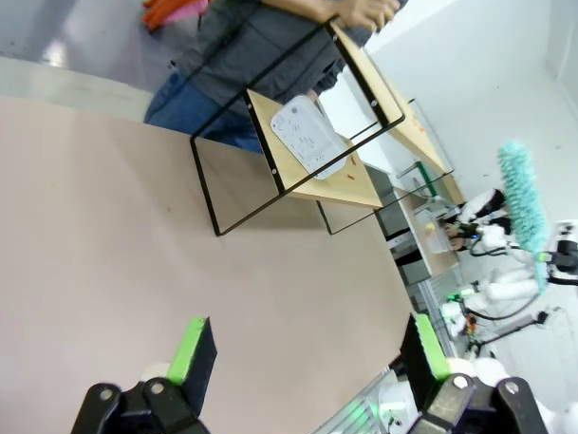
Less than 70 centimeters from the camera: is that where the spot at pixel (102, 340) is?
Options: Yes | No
Yes
